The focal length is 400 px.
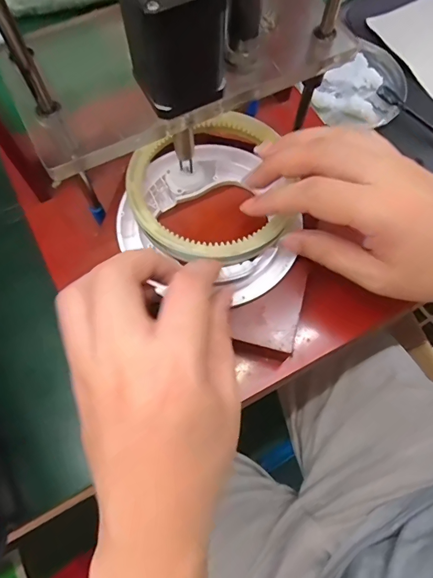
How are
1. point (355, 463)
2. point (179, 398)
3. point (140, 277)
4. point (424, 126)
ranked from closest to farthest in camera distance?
1. point (179, 398)
2. point (140, 277)
3. point (424, 126)
4. point (355, 463)

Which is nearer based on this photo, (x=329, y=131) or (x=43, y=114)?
(x=43, y=114)

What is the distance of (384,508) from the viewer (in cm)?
39.9

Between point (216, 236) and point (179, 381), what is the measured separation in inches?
4.82

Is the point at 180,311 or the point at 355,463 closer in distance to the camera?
the point at 180,311

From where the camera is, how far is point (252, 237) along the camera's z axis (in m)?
0.271

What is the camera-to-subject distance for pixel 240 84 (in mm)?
237

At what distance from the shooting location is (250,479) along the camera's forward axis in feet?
1.706

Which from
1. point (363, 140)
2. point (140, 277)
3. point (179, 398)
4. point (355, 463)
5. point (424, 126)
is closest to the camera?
point (179, 398)

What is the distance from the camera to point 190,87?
205 mm

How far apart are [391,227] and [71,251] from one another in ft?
0.749

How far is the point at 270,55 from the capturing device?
0.240 m

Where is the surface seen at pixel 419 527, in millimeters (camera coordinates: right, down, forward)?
(192, 225, 376)

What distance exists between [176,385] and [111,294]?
0.053 metres

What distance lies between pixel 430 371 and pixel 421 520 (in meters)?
0.443

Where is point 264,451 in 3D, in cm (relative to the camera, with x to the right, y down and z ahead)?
(12.3, 41.6, 102.0)

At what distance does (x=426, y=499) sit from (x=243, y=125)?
39.8 centimetres

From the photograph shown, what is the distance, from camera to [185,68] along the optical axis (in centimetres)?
19.5

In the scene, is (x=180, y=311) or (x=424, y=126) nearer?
(x=180, y=311)

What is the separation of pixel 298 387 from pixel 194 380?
1.314 ft

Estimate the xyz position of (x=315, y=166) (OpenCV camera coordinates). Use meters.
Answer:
(0.060, -0.075, 0.242)

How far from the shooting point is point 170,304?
19.2 cm

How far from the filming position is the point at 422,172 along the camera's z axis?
0.822ft
